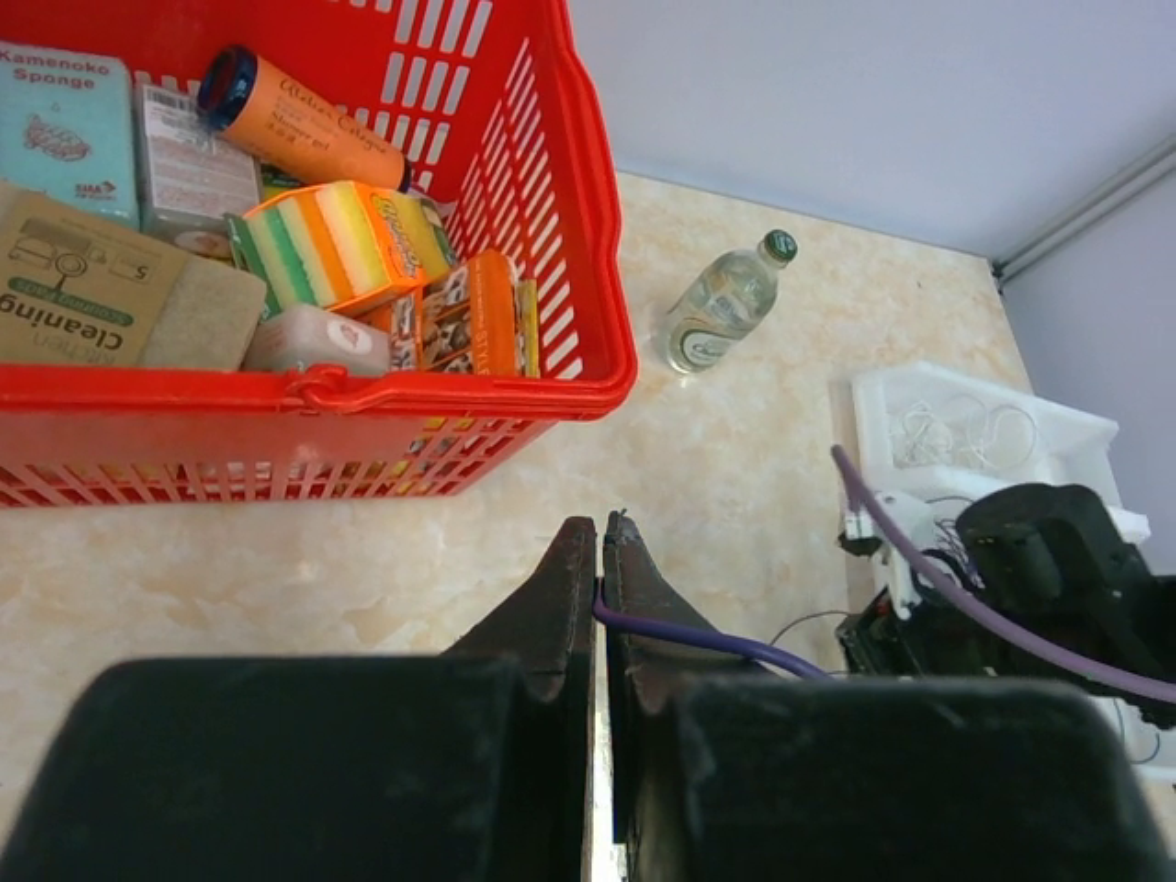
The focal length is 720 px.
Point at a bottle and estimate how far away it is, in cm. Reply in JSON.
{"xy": [728, 298], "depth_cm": 58.3}
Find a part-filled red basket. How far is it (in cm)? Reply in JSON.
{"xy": [474, 87], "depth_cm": 50.7}
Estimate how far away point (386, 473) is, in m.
0.449
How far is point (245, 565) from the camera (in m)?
0.473
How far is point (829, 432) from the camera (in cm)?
72.1
